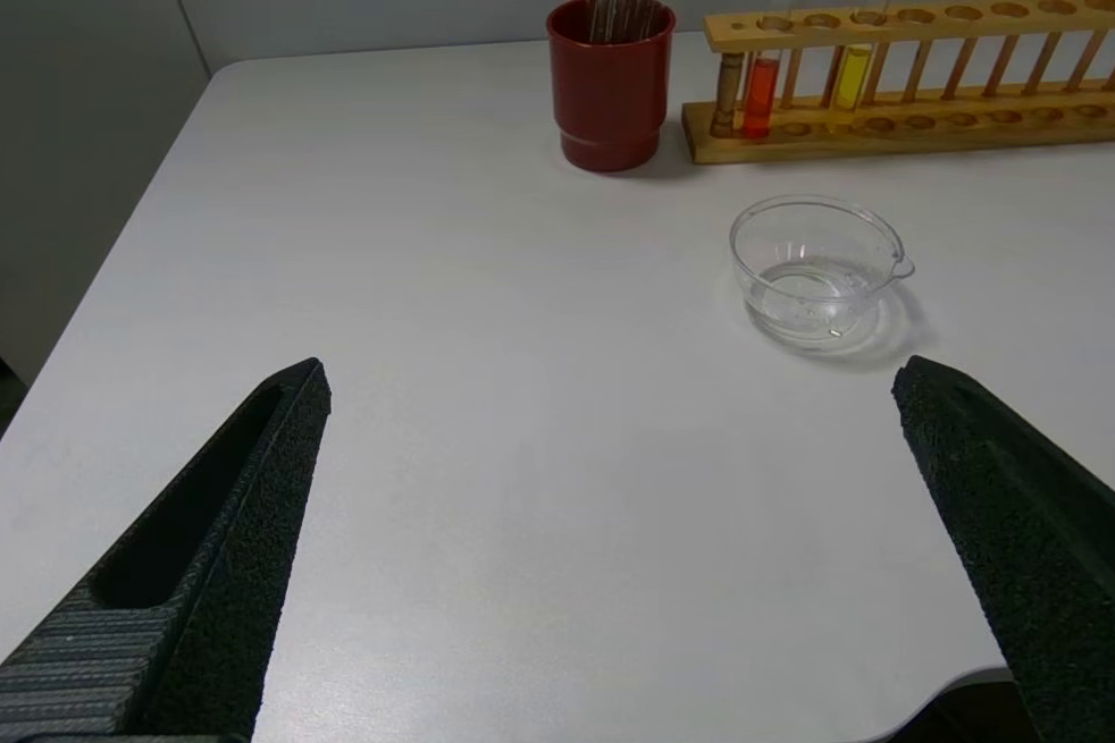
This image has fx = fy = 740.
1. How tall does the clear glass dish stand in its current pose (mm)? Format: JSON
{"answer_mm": 19}
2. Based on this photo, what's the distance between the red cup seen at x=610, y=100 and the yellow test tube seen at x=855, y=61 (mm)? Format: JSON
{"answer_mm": 162}
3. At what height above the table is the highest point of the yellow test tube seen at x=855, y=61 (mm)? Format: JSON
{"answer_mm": 60}
